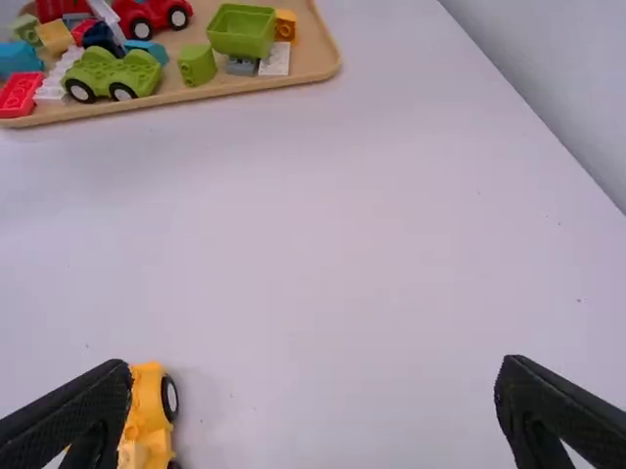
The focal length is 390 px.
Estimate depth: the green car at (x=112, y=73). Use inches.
15.5 in or so.

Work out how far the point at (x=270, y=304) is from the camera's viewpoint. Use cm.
Its depth is about 28.1 cm.

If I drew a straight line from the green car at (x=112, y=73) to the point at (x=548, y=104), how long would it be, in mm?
I'd say 463 mm.

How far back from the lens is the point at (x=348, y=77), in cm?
Maybe 43.6 cm.

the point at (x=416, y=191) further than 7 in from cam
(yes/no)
Yes.

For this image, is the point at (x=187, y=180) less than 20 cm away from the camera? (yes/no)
No.

